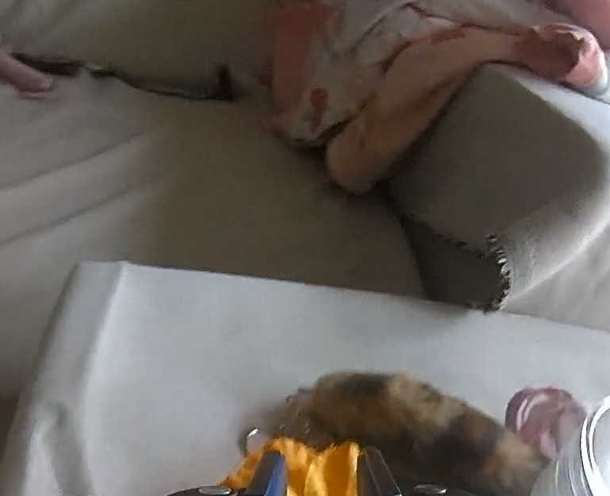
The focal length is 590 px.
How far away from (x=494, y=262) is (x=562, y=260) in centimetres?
4.3

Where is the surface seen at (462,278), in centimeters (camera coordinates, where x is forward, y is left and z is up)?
(44.7, -12.1, -2.2)

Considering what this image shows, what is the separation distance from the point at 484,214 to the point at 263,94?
466 millimetres

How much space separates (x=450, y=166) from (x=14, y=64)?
0.560m

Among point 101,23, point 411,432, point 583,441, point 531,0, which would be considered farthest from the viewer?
point 101,23

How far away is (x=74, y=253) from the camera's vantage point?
0.418 m

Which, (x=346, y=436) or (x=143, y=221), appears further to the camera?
(x=143, y=221)

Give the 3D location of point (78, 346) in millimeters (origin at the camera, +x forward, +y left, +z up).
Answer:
(245, 100, -41)

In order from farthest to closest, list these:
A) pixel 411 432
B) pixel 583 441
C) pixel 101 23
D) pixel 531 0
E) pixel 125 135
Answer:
pixel 101 23
pixel 125 135
pixel 531 0
pixel 411 432
pixel 583 441

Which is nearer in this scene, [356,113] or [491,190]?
[491,190]

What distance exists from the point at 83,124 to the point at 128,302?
40.1 centimetres

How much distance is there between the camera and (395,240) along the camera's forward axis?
566 mm

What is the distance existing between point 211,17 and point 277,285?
0.591 meters

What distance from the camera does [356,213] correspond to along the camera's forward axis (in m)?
0.593

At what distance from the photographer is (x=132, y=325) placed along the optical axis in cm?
26.7

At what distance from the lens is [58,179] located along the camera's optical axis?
1.616 ft

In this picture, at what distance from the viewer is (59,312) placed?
0.877ft

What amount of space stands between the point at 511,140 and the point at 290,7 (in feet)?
1.492

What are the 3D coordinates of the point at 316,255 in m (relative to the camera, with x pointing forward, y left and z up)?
(0.505, -0.010, -0.007)

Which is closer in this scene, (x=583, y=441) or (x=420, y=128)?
(x=583, y=441)

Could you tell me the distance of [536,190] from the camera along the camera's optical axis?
371 mm

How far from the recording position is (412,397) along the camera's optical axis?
228 mm

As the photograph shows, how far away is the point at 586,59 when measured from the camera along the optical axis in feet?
1.441
